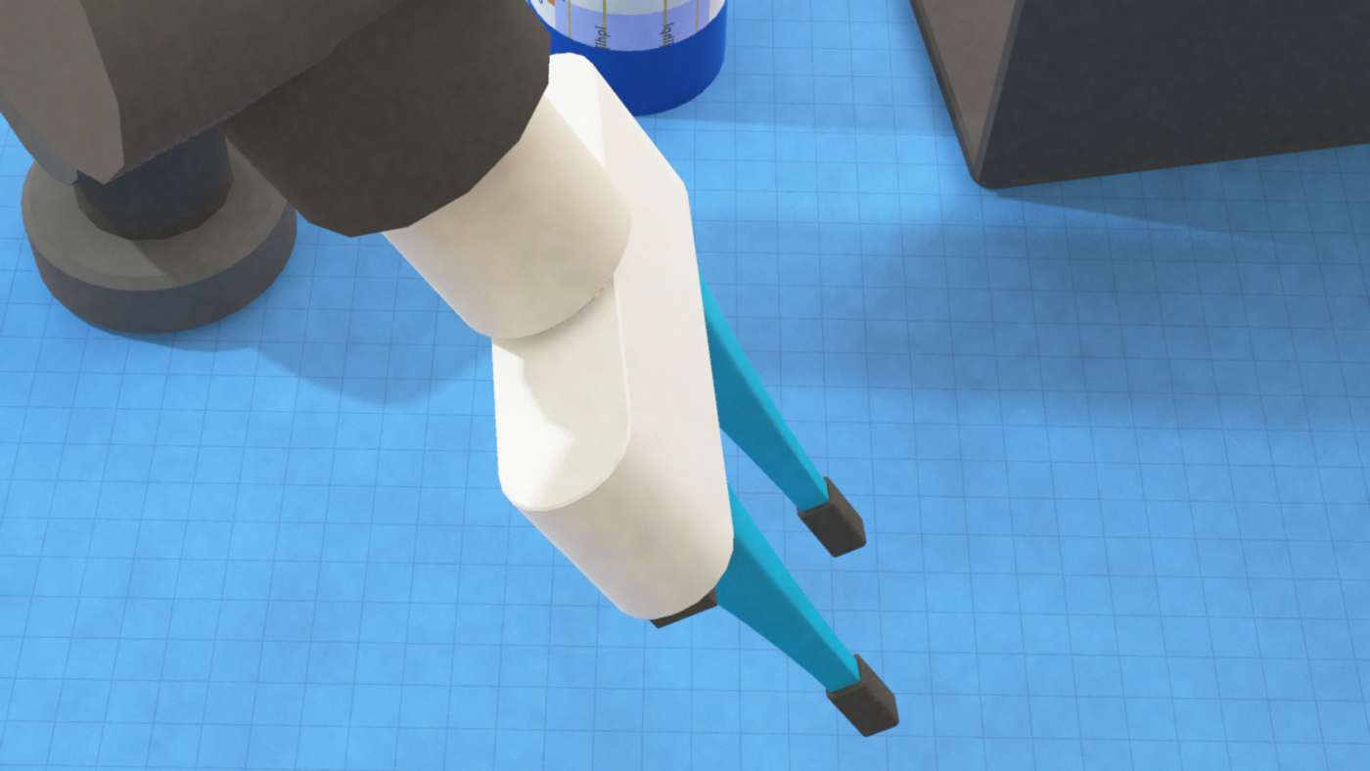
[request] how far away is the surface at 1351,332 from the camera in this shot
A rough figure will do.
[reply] 0.95 meters
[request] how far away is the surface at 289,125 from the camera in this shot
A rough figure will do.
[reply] 0.43 meters
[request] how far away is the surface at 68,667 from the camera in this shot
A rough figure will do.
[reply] 0.84 meters
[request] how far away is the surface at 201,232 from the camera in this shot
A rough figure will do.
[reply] 0.92 meters
